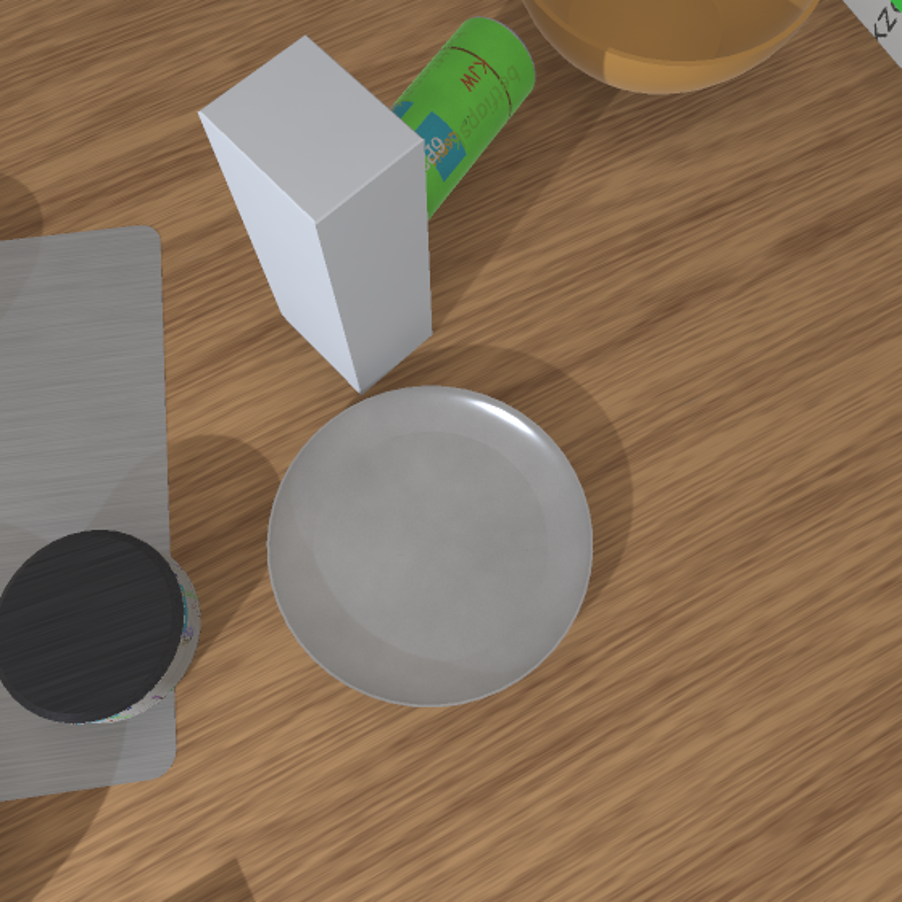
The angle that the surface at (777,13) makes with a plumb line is 35°.
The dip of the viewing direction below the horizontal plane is 72°.
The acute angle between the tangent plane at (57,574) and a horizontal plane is 0°.
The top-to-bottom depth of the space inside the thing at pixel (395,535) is 0.5 in.
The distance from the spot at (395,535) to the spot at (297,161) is 7.4 in.
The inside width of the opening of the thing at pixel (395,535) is 6.1 in.
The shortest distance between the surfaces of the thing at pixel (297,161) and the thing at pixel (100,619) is 4.9 in.
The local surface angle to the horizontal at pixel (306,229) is 89°.
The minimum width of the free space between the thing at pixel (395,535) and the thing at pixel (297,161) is 0.4 in.
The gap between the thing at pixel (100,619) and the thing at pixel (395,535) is 1.5 in.
